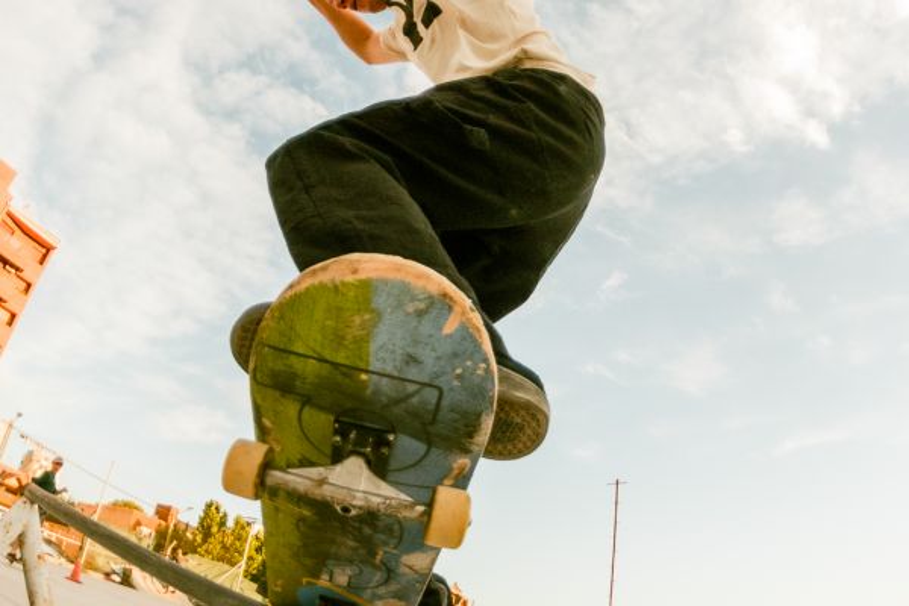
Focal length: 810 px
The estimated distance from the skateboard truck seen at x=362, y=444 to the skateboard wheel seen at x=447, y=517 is 10.9 cm.
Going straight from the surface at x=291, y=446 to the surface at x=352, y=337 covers 13.5 cm.
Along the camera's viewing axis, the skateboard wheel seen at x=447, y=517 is 75.8 cm out.
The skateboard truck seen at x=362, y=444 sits 79.0 cm from the camera.
